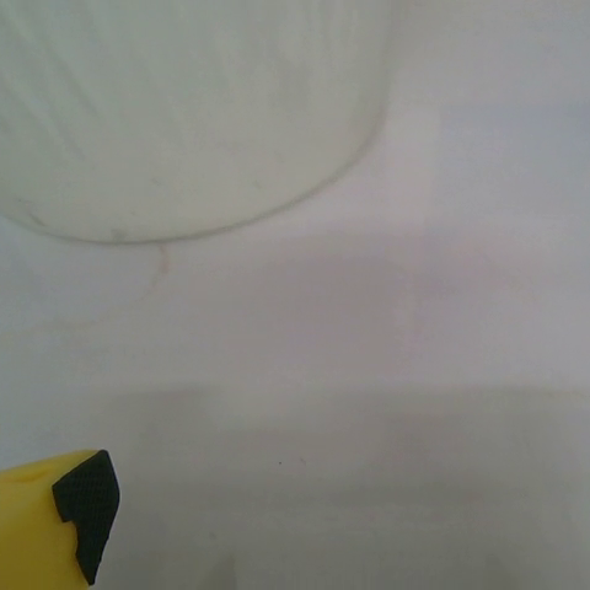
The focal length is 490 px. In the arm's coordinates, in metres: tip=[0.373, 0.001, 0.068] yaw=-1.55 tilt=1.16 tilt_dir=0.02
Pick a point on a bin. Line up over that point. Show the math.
Bin: at (161, 111)
Going straight down, the gripper lands at: (354, 539)
Offset right in the picture ≈ -0.063 m
Offset up in the picture ≈ 0.113 m
Picture right, in the arm's axes = (cos(yaw), sin(yaw)) = (cos(-1.55), sin(-1.55)) = (0.021, -1.000)
Picture up, in the arm's axes = (-sin(yaw), cos(yaw)) = (1.000, 0.021)
Move = offset right × picture right + offset up × picture up = -0.063 × (0.021, -1.000) + 0.113 × (1.000, 0.021) = (0.112, 0.065) m
Goal = tip + move = (0.373, 0.001) + (0.112, 0.065) = (0.485, 0.066) m
Distance to move = √(0.112² + 0.065²) = 0.129 m
Lined up before moving (within 0.02 m)? 0.129 ≥ 0.02, so no
